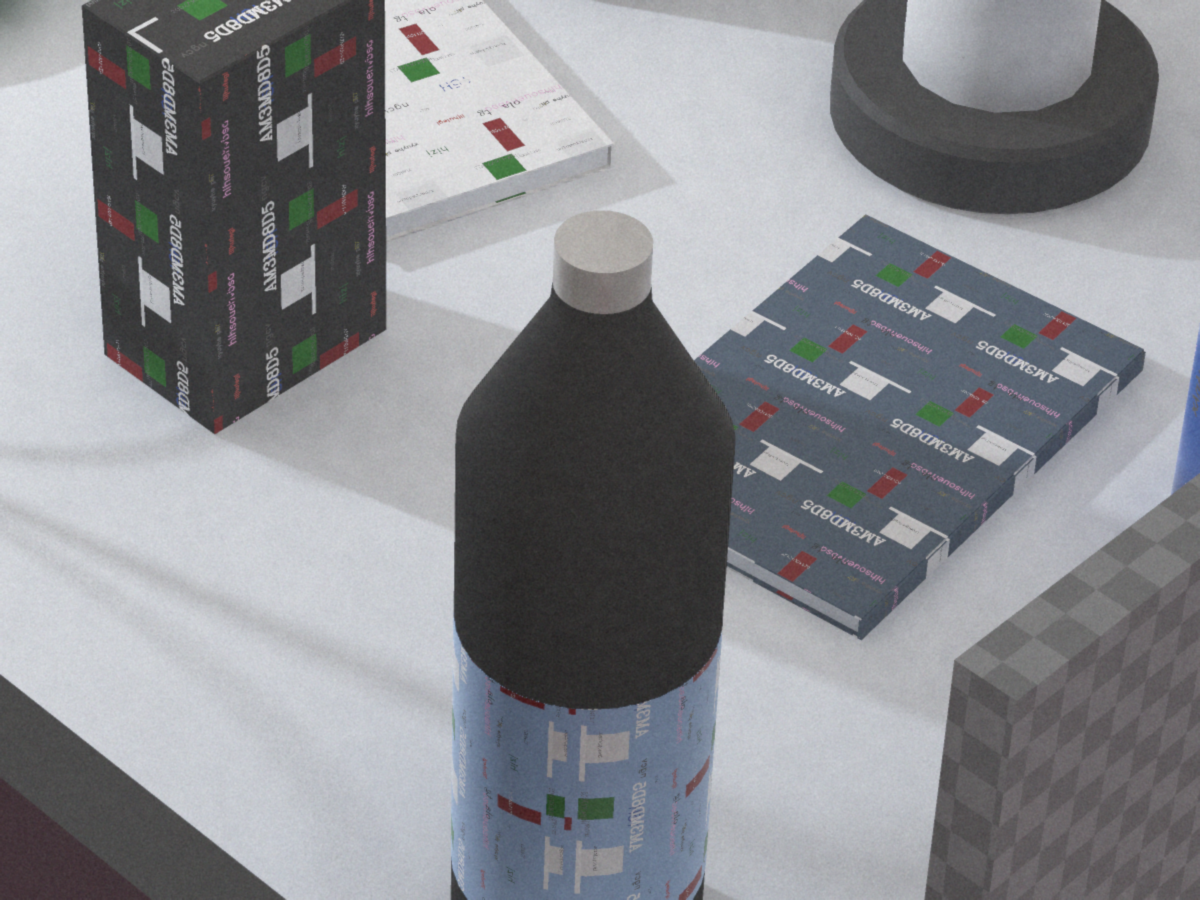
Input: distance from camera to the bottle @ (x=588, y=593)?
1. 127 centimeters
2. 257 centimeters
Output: 1
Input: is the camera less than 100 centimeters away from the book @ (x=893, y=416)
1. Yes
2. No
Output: 2
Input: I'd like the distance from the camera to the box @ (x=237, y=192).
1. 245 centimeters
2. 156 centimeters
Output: 2
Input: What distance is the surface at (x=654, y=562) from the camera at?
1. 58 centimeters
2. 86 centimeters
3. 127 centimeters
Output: 3
